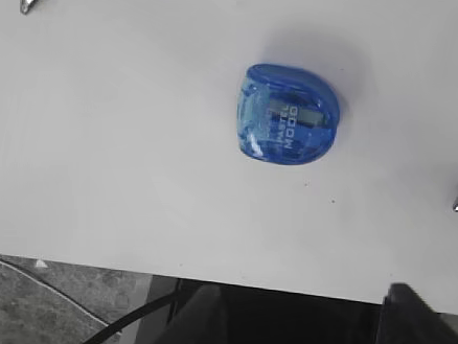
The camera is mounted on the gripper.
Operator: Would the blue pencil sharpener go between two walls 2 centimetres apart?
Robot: Nope.
